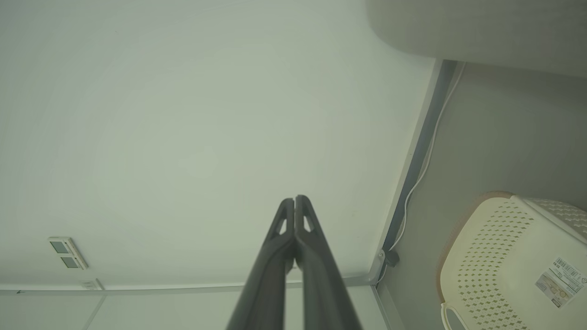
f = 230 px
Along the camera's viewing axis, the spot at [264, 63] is 63 centimetres out.
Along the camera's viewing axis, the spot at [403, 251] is 91 centimetres out.
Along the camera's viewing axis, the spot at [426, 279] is 76 centimetres out.
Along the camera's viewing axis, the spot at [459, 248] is 47 centimetres out.
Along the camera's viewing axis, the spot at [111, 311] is 89 centimetres out.
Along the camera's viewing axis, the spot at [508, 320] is 43 centimetres out.
